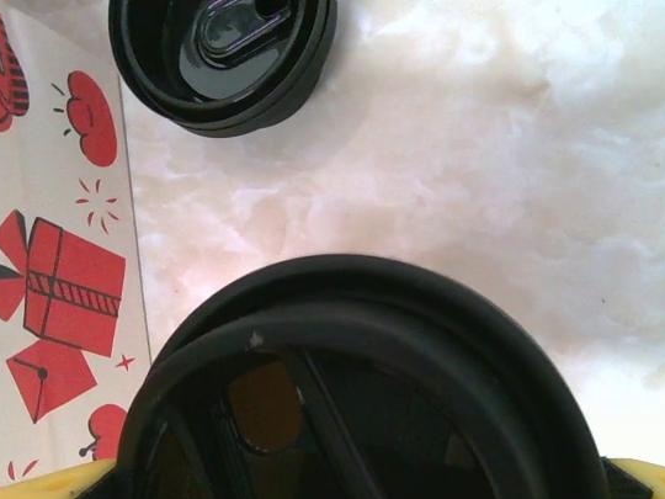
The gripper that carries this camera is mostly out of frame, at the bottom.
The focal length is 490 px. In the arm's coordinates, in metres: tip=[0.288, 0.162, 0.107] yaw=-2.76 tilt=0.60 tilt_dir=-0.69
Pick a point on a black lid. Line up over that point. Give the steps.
Black lid: at (365, 431)
Where the gripper would land: (368, 484)
Offset right in the picture ≈ 0.005 m
Offset up in the picture ≈ 0.013 m
Picture right, in the arm's axes = (cos(yaw), sin(yaw)) = (cos(-2.76), sin(-2.76)) = (-0.928, -0.372)
Picture up, in the arm's axes = (-sin(yaw), cos(yaw)) = (0.372, -0.928)
Move = offset right × picture right + offset up × picture up = 0.005 × (-0.928, -0.372) + 0.013 × (0.372, -0.928) = (0.000, -0.014) m
Target = tip + move = (0.288, 0.162) + (0.000, -0.014) = (0.288, 0.148) m
Distance to move = √(0.000² + (-0.014)²) = 0.014 m
Lined up before moving (within 0.02 m)? 0.014 < 0.02, so yes
